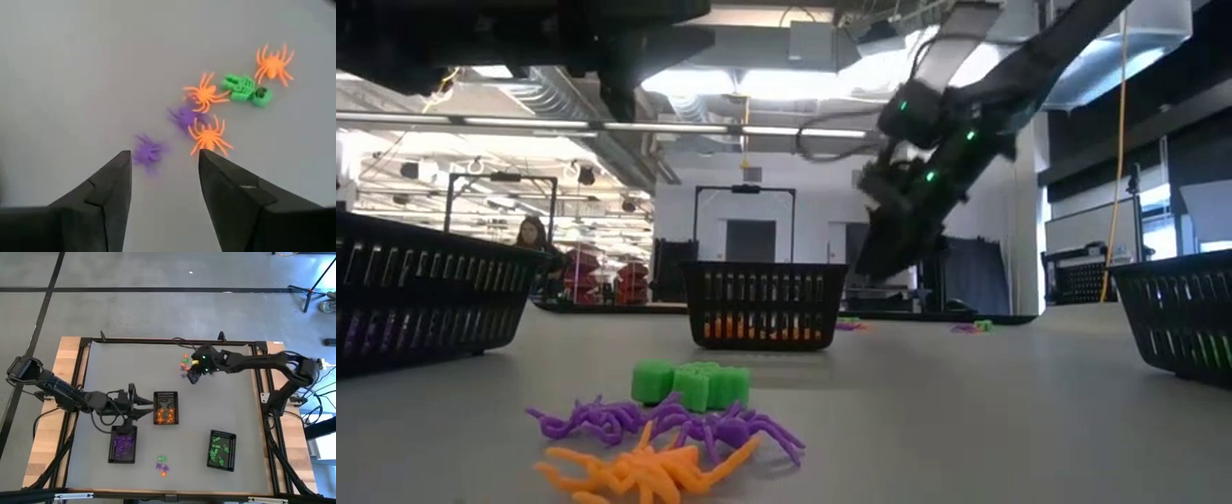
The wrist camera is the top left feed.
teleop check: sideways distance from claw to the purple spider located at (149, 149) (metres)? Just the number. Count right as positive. -0.006
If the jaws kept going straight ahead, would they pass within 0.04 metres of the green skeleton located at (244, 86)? No
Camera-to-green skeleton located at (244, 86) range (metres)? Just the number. 0.162
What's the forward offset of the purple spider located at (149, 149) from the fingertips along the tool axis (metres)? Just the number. 0.058
